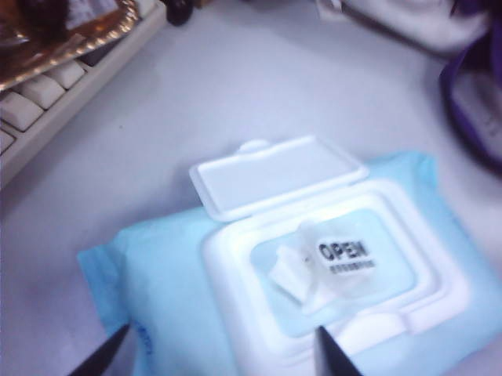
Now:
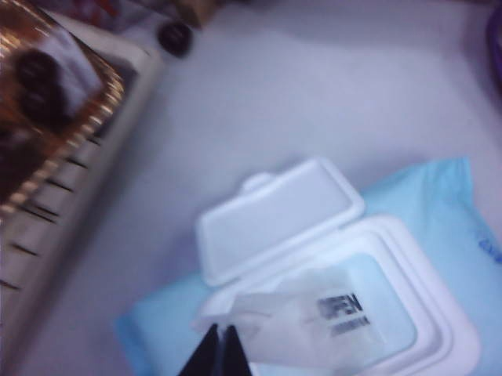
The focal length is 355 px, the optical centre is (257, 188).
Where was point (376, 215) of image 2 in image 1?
[379, 179]
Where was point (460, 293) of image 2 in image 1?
[446, 251]
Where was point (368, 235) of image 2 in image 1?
[373, 193]
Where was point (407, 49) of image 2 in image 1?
[379, 76]
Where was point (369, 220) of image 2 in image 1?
[374, 181]
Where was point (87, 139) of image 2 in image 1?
[78, 60]
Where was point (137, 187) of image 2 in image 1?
[113, 133]
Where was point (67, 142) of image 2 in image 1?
[62, 52]
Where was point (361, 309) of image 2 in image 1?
[368, 254]
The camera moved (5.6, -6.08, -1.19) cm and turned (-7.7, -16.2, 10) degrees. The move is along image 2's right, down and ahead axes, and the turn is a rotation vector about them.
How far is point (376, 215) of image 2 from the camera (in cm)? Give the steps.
In image 1: (379, 179)
Lens distortion: small
Without the rotation = (379, 179) rotated by (7.7, 16.2, -10) degrees = (501, 91)
Parallax in x = 501 - 376 = 125 px
Pixels from centre = 501 - 257 = 244 px
Depth = (focal length × move right - pixels from centre × move ahead) / parallax = (355 × 5.6 - 244 × (-1.19)) / 125 = (1988 - (-290.36)) / 125 = 2278.36 / 125 = 18.2 cm
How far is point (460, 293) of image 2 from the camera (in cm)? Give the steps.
In image 1: (446, 251)
Lens distortion: small
Without the rotation = (446, 251) rotated by (7.7, 16.2, -10) degrees = (606, 160)
Parallax in x = 606 - 460 = 146 px
Pixels from centre = 606 - 257 = 349 px
Depth = (focal length × move right - pixels from centre × move ahead) / parallax = (355 × 5.6 - 349 × (-1.19)) / 146 = (1988 - (-415.31)) / 146 = 2403.31 / 146 = 16.5 cm
